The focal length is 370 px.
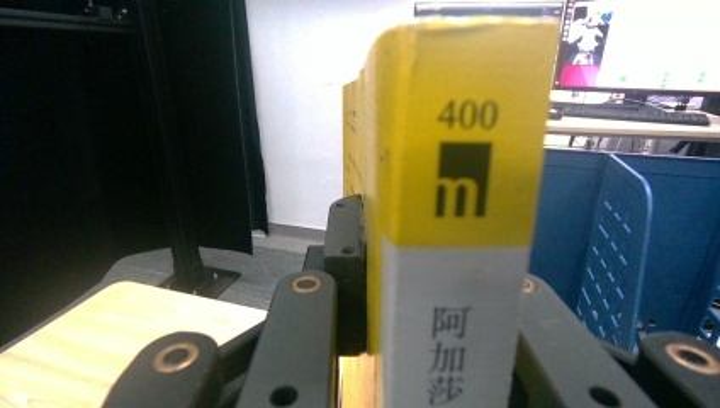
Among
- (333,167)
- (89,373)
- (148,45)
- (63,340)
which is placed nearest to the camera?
(89,373)

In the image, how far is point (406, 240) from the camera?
0.044 m

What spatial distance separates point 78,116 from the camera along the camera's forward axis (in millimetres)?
1249

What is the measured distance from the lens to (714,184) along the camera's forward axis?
0.263m

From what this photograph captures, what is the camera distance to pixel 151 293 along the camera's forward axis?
0.575 metres

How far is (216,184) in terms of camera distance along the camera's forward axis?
1.480 m

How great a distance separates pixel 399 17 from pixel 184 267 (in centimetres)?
140.3

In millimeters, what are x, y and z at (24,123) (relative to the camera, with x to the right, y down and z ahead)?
(-990, -237, 1085)

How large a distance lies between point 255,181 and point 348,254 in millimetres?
1965

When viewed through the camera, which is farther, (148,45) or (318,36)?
(318,36)

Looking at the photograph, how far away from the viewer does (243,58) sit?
172.3 centimetres

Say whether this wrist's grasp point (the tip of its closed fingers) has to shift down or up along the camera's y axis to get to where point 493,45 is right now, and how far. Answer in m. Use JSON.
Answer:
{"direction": "up", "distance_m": 0.023}

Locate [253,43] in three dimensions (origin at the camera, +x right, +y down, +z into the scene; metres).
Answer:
(-0.504, -0.765, 1.758)

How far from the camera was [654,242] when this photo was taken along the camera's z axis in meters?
0.285

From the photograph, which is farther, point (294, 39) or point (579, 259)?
point (294, 39)

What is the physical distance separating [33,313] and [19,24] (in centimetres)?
87.1

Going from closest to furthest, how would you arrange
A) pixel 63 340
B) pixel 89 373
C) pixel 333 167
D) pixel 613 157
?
pixel 613 157 < pixel 89 373 < pixel 63 340 < pixel 333 167

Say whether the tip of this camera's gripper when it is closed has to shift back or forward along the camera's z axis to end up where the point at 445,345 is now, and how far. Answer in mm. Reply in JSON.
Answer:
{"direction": "back", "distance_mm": 64}

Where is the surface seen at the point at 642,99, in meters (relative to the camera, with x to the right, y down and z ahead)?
(1.161, -0.426, 1.500)

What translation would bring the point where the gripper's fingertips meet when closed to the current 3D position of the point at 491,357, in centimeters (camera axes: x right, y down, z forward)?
(0.9, 1.4, -6.3)

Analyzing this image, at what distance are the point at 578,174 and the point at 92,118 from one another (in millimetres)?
1533

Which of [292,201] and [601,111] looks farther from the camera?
[292,201]

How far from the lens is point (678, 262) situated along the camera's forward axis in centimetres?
28.6

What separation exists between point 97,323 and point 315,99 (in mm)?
1413

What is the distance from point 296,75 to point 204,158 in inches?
23.68

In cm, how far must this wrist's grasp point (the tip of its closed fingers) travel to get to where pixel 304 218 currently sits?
193.1

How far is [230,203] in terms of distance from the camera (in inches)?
58.80
